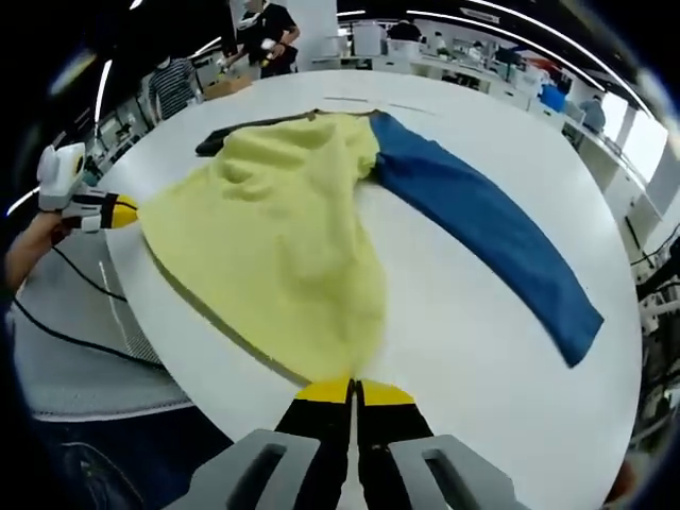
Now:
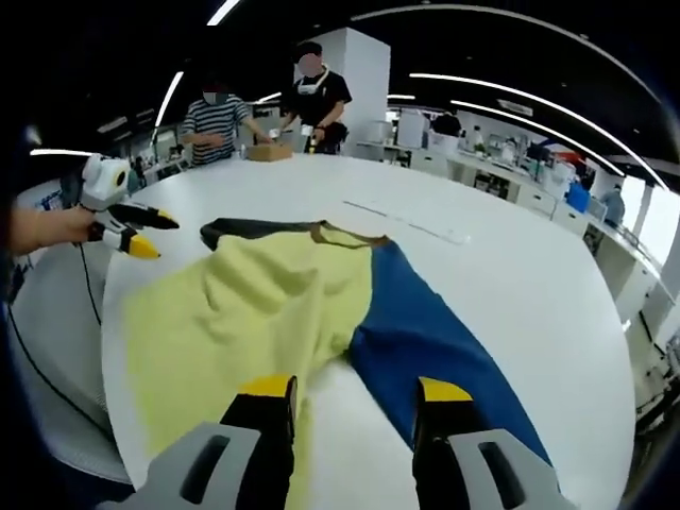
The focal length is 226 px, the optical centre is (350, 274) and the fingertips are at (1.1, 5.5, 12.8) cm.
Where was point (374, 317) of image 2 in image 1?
[388, 150]
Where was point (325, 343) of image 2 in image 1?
[357, 168]
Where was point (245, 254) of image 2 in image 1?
[260, 134]
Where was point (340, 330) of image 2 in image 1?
[365, 154]
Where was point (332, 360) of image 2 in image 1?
[361, 181]
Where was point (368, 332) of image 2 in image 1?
[387, 157]
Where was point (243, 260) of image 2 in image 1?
[260, 139]
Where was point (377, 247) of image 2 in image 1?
[372, 116]
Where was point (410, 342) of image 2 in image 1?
[424, 164]
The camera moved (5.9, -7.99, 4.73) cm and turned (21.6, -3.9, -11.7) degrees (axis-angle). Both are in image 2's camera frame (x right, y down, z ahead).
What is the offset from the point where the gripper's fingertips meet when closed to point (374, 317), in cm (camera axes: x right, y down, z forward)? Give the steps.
Match in image 1: (388, 150)
Lens distortion: too large to triangulate
Estimated depth ≈ 22.0 cm
Right of the camera = (x - centre x) · depth / focal length = (374 - 350) · 22.0 / 226 = 2.3 cm
Down from the camera = (y - centre y) · depth / focal length = (317 - 274) · 22.0 / 226 = 4.2 cm
Offset = (right, down, depth) - fingertips = (2.3, 4.2, 22.0) - (1.1, 5.5, 12.8) = (1.2, -1.3, 9.2) cm
Between the fingers? no
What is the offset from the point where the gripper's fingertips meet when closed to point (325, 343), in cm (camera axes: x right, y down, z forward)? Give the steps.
Match in image 1: (357, 168)
Lens distortion: too large to triangulate
Estimated depth ≈ 19.2 cm
Right of the camera ≈ -2.2 cm
Down from the camera ≈ 6.1 cm
Offset = (right, down, depth) - fingertips = (-2.2, 6.1, 19.2) - (1.1, 5.5, 12.8) = (-3.3, 0.6, 6.4) cm
Between the fingers? no
